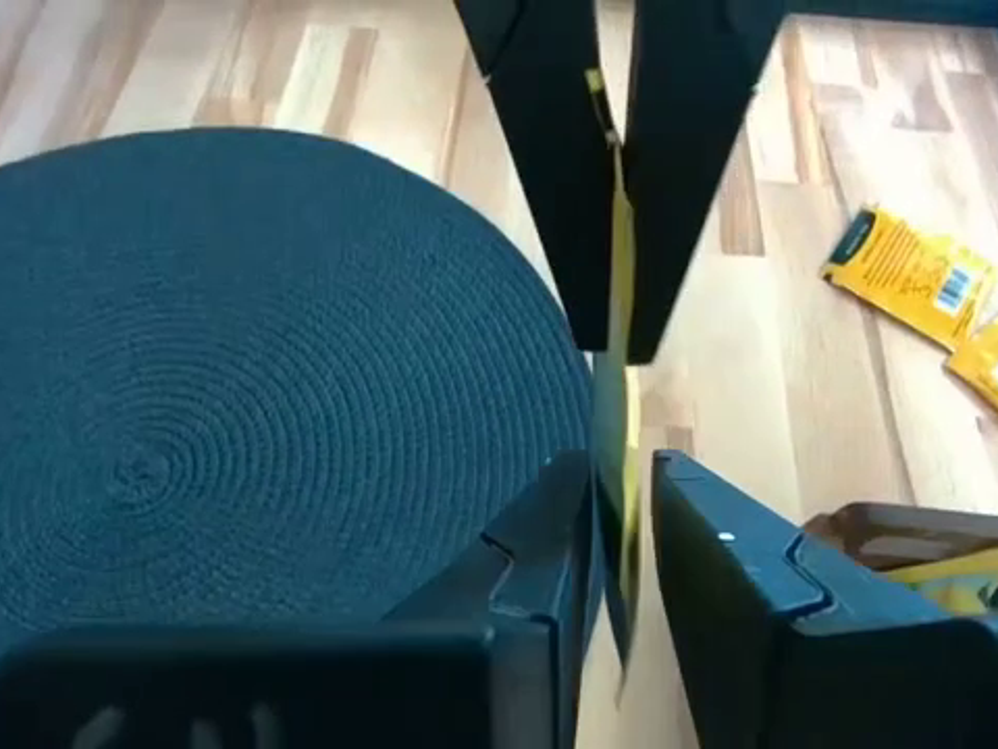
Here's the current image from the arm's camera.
For the yellow tea sachet at (907, 269), the width is 8 cm.
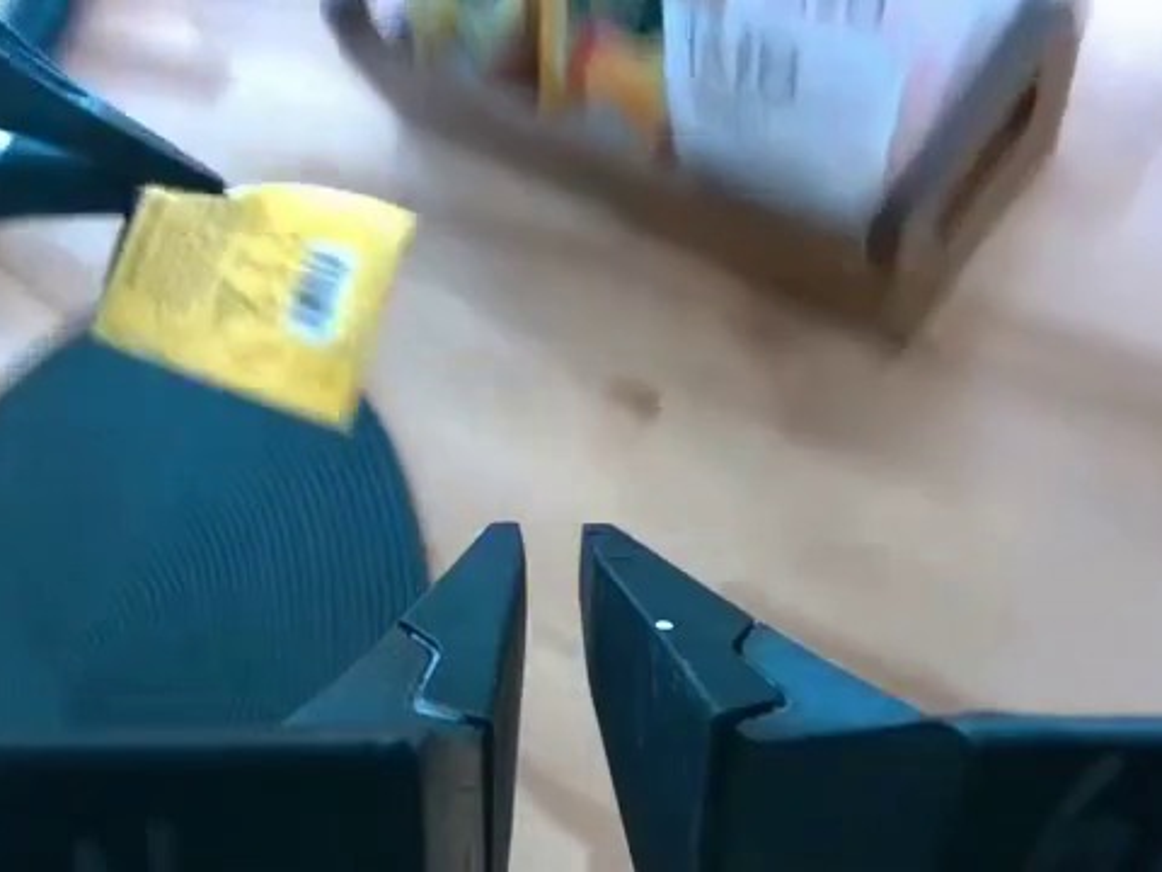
For the yellow sachet at (255, 270), the width is 6 cm.
